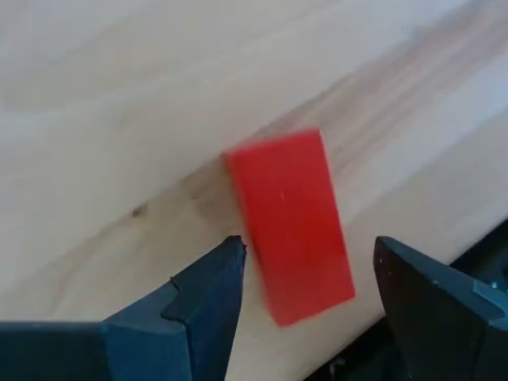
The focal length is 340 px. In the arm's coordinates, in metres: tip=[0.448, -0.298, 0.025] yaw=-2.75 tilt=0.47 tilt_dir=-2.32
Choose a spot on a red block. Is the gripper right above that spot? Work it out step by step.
Red block: pixel (290, 238)
Spot straight below the gripper: (301, 252)
Error right in the picture ≈ -0.003 m
Error up in the picture ≈ 0.005 m
Picture right, in the arm's axes = (cos(yaw), sin(yaw)) = (cos(-2.75), sin(-2.75)) = (-0.924, -0.382)
Picture up, in the arm's axes = (-sin(yaw), cos(yaw)) = (0.382, -0.924)
Move = error right × picture right + error up × picture up = -0.003 × (-0.924, -0.382) + 0.005 × (0.382, -0.924) = (0.005, -0.003) m
Goal = tip + move = (0.448, -0.298) + (0.005, -0.003) = (0.453, -0.301) m
Distance to move = √(0.005² + (-0.003)²) = 0.006 m
Lined up (within 0.02 m)? 0.006 < 0.02, so yes
